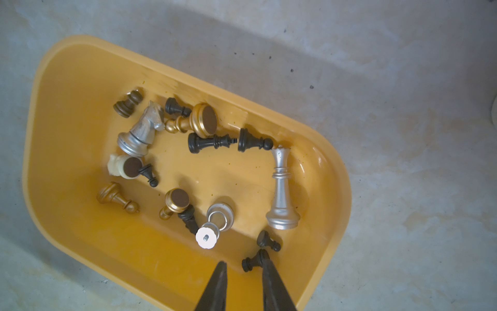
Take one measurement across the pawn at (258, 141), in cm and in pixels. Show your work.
Real span ~ 3.2 cm
Edges: (239, 139), (273, 143)
Span in the image = sqrt((273 - 239)**2 + (143 - 139)**2) = 34 px
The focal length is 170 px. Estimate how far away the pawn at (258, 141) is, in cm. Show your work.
Depth = focal length * real span / span in the image = 170 * 3.2 / 34 = 16.0 cm
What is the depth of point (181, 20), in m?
0.173
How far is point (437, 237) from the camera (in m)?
0.159
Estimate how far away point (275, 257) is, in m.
0.184
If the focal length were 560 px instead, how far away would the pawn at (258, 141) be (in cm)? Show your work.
Depth = focal length * real span / span in the image = 560 * 3.2 / 34 = 52.7 cm
